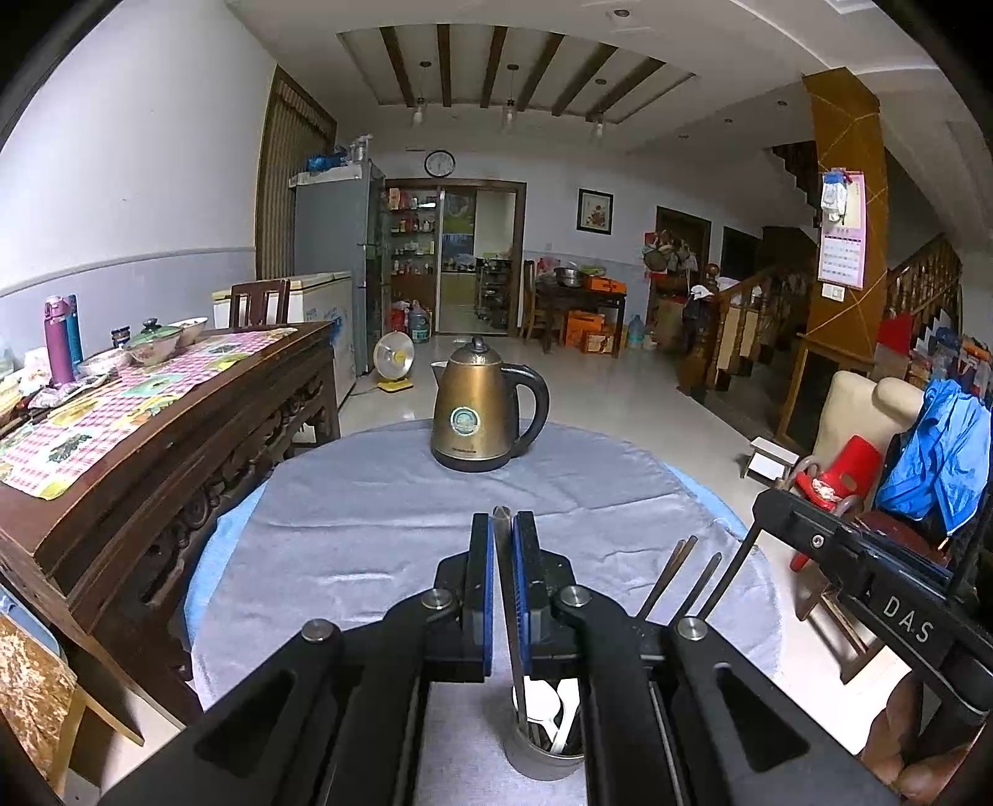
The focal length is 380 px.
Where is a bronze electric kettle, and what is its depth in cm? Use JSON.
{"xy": [481, 415], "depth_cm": 66.7}
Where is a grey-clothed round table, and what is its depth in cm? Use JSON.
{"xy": [372, 527], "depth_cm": 53.3}
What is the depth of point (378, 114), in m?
2.947
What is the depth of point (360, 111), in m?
2.796
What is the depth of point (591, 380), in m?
3.290
